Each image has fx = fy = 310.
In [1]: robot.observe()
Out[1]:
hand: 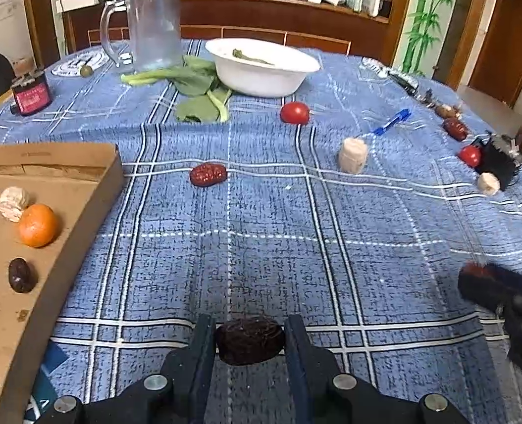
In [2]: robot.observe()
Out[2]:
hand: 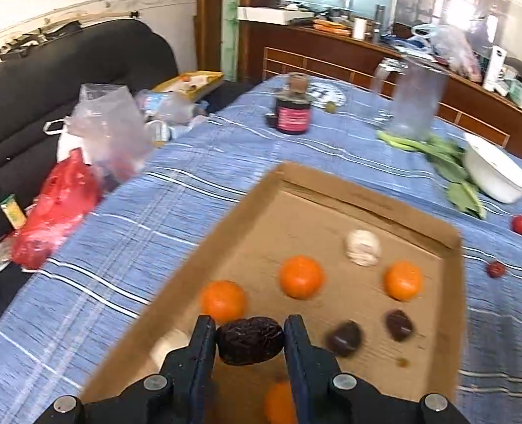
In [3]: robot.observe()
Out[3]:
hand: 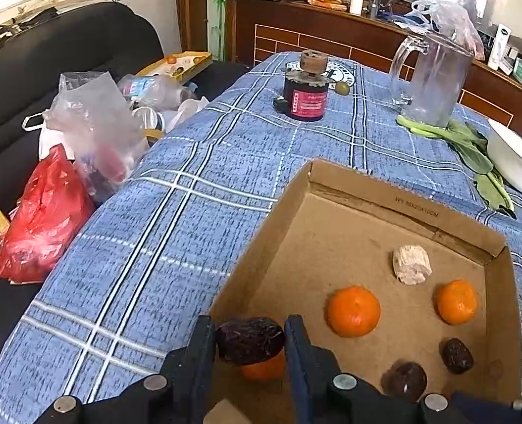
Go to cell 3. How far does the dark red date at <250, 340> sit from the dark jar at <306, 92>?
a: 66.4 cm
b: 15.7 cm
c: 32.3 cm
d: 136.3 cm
c: 32.3 cm
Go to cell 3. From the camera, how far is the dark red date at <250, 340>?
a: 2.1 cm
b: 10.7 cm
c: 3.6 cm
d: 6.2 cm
b: 10.7 cm
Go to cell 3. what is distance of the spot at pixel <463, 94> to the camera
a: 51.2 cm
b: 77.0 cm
b: 77.0 cm
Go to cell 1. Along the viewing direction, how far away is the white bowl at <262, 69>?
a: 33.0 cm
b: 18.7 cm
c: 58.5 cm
a: 33.0 cm
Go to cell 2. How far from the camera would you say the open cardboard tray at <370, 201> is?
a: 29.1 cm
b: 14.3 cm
a: 29.1 cm
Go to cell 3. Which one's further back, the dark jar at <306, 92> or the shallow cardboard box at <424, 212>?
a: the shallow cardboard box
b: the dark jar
b: the dark jar
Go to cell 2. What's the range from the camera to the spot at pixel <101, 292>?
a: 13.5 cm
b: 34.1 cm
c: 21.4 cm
c: 21.4 cm
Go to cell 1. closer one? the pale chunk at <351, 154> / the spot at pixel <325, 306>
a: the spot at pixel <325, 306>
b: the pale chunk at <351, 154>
a: the spot at pixel <325, 306>
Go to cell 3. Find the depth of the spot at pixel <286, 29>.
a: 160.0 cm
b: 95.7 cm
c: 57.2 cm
b: 95.7 cm
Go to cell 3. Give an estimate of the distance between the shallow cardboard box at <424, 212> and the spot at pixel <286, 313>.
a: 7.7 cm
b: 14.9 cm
b: 14.9 cm
